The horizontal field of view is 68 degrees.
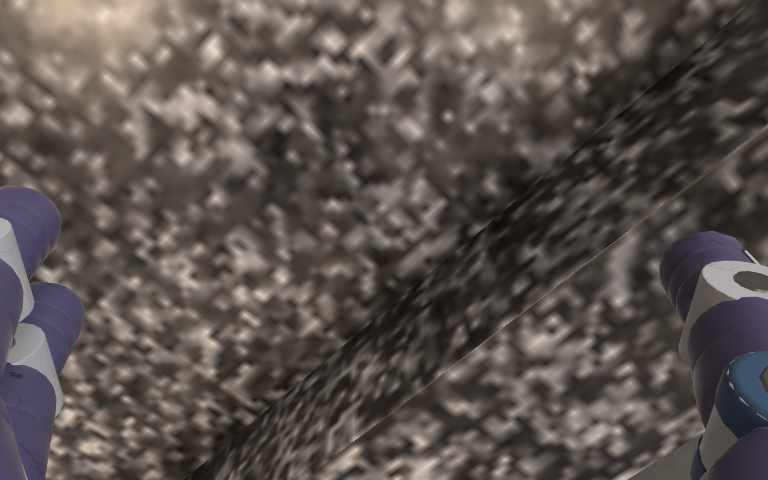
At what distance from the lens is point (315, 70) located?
20.0 centimetres

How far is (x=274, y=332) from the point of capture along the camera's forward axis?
24.8 centimetres

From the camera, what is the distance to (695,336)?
10.2 centimetres

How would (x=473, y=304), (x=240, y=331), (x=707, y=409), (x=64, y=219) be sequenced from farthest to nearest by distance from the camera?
(x=240, y=331)
(x=64, y=219)
(x=473, y=304)
(x=707, y=409)

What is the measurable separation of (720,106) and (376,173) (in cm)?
11.5

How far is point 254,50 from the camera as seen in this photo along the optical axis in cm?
19.6

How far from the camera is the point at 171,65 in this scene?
197 mm

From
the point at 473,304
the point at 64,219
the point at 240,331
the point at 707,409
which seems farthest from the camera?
the point at 240,331

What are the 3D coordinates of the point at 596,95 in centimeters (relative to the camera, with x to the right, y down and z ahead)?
(7.8, -5.3, 20.8)

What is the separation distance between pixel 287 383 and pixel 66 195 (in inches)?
4.78

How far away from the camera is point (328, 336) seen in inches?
9.85

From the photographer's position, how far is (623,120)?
0.677 feet

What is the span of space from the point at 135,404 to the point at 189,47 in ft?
0.54

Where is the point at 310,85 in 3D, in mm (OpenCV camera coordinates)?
(-26, -55, 202)

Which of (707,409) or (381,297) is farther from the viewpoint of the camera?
(381,297)

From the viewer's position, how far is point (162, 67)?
197mm

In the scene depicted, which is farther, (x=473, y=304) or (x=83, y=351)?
(x=83, y=351)

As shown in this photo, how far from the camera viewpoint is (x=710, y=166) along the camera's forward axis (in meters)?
0.16

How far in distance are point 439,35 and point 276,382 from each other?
0.17 metres

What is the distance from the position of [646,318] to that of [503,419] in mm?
58

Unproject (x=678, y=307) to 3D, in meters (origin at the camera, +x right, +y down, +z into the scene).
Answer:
(0.062, 0.014, 0.119)

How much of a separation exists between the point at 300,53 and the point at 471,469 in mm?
161
